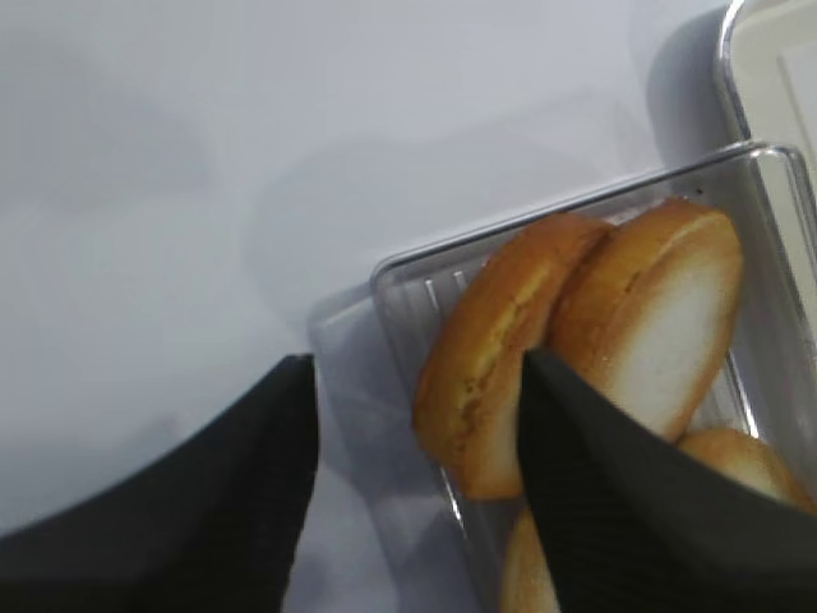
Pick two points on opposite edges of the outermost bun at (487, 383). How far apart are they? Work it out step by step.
Real size ≈ 8.4 cm
Edges: (455, 479), (544, 219)
Apparent size = √((544 - 455)² + (479 - 219)²) = 275 px
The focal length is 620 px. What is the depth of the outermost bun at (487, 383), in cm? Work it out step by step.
Depth = focal length · real size / apparent size = 620 · 8.4 / 275 = 18.9 cm
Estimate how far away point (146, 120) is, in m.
0.24
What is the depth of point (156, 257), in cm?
25.0
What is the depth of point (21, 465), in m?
0.26
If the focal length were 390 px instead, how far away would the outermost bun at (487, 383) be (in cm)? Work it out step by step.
Depth = focal length · real size / apparent size = 390 · 8.4 / 275 = 11.9 cm
